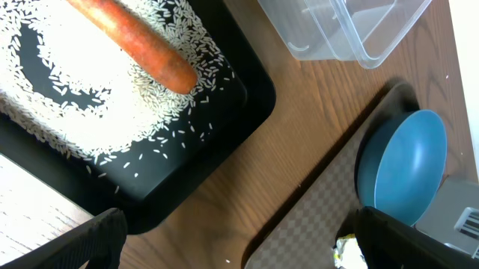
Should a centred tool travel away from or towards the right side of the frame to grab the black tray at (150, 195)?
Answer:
away from
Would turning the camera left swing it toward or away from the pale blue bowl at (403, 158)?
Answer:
away from
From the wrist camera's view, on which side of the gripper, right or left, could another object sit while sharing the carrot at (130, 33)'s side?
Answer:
left
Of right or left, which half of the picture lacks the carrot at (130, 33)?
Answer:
right
